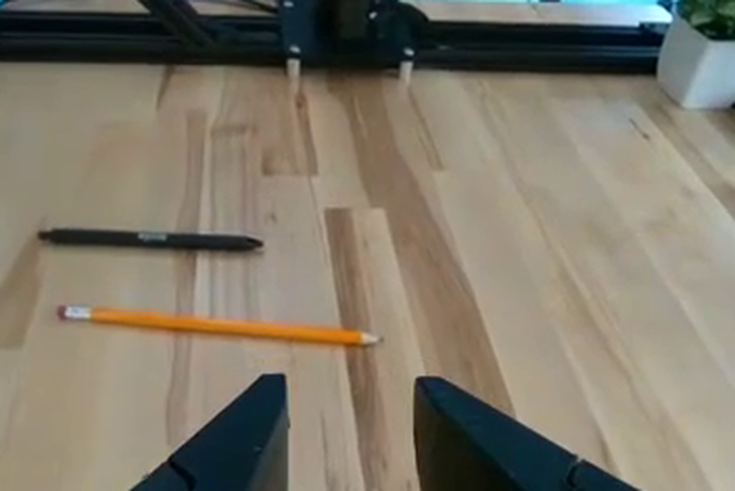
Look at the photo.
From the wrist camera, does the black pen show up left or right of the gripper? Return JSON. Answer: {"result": "left"}
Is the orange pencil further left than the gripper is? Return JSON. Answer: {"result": true}
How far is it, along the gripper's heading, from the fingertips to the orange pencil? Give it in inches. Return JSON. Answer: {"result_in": 10.6}
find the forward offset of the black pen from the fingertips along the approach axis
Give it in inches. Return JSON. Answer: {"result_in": 13.0}
